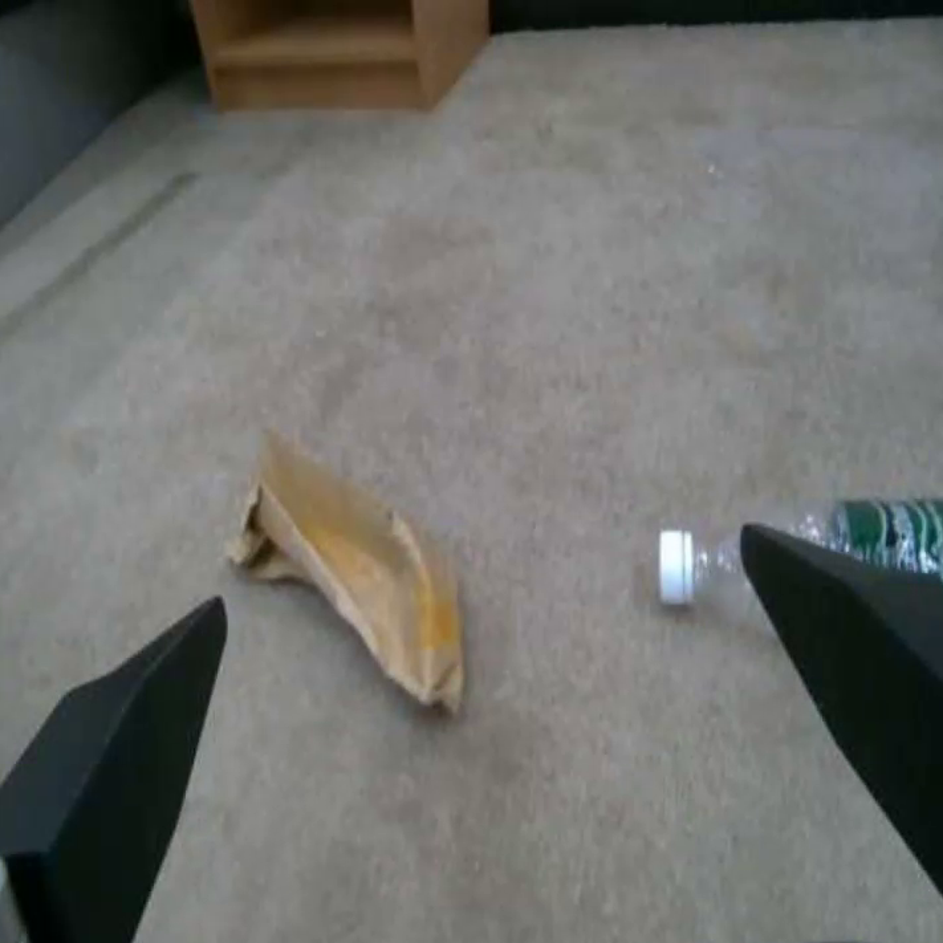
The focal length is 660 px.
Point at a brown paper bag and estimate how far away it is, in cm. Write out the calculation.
Pixel: (356, 573)
Opposite edges: (250, 490), (463, 648)
Size in the image = √((463 - 250)² + (648 - 490)²) = 265 px
Physical size ≈ 15.0 cm
Distance from the camera = focal length × physical size / size in the image = 660 × 15.0 / 265 = 37.4 cm
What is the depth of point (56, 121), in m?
0.956
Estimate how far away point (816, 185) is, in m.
0.671
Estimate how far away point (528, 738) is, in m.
0.334
